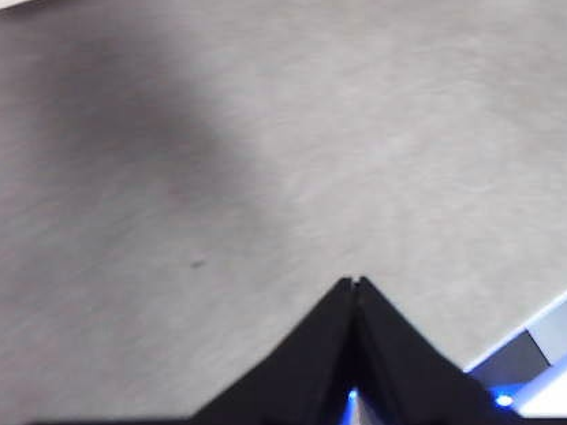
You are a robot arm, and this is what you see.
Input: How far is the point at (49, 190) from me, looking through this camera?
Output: Approx. 0.295 m
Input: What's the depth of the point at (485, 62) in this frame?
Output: Approx. 0.336 m
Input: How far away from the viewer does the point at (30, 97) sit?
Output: Approx. 0.304 m
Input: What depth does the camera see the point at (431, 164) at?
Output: Approx. 0.318 m
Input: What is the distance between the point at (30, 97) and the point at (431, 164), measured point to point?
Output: Approx. 0.197 m
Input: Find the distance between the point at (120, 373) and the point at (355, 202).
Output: Approx. 0.131 m
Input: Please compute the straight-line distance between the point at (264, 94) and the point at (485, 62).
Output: Approx. 0.127 m
